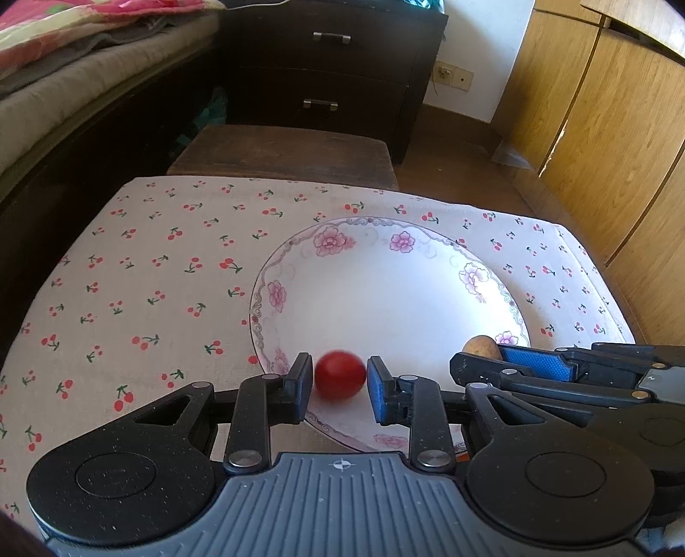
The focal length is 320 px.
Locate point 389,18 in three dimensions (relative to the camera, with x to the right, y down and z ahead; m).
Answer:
(0.121, -0.681, 0.583)

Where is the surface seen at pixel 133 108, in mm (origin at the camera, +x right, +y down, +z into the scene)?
(-303, -265, 339)

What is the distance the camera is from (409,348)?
21.1cm

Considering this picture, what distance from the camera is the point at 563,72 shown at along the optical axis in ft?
2.198

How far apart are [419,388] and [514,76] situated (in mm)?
1390

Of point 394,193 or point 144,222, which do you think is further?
point 394,193

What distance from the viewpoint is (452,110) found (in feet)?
3.724

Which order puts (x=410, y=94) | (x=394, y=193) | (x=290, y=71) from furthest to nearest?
(x=410, y=94) → (x=290, y=71) → (x=394, y=193)

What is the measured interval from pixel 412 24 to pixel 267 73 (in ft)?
1.311

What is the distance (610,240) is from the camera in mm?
602

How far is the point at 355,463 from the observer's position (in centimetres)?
5.8

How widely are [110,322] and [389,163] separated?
0.369m

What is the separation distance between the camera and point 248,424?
7.2cm

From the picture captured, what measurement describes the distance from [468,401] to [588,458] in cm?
4.8

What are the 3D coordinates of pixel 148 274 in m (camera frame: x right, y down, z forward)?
(-0.151, -0.012, 0.219)

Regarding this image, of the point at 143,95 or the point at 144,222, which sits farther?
the point at 143,95

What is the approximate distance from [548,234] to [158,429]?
44.0 centimetres

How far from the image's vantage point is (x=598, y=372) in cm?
12.4

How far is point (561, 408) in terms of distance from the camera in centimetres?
8.5

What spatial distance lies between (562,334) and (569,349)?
0.134 m

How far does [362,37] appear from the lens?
62.6 cm

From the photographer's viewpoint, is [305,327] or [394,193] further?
[394,193]

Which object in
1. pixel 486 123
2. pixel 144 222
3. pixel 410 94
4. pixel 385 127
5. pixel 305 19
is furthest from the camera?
pixel 486 123
